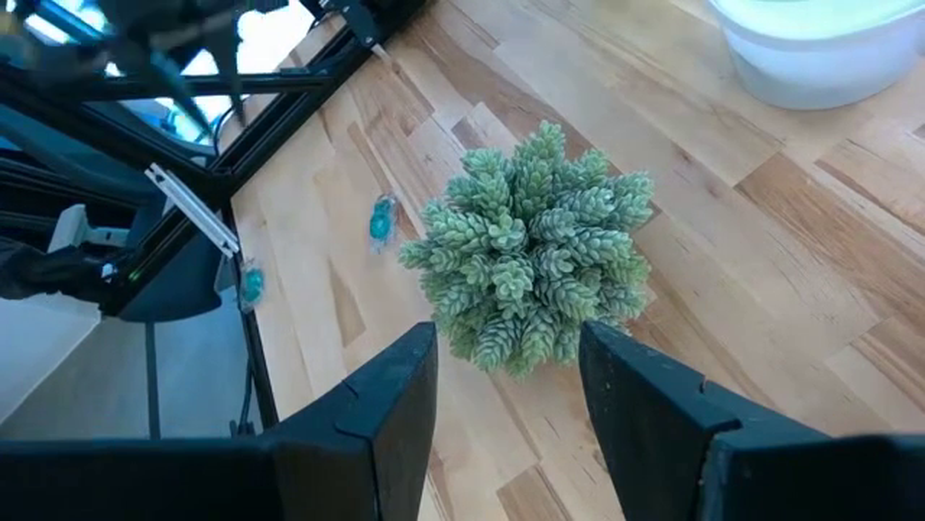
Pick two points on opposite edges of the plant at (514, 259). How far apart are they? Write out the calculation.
Actual size ≈ 14.1 cm
Opposite edges: (434, 306), (651, 182)
Size in the image = √((651 - 434)² + (306 - 182)²) = 250 px
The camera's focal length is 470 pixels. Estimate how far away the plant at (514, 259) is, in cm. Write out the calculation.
Depth = focal length · actual size / size in the image = 470 · 14.1 / 250 = 26.5 cm
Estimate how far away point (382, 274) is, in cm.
47.4
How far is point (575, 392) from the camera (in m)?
0.33
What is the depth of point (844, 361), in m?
0.26
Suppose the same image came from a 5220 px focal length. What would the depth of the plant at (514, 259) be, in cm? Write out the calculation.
Depth = focal length · actual size / size in the image = 5220 · 14.1 / 250 = 294.4 cm
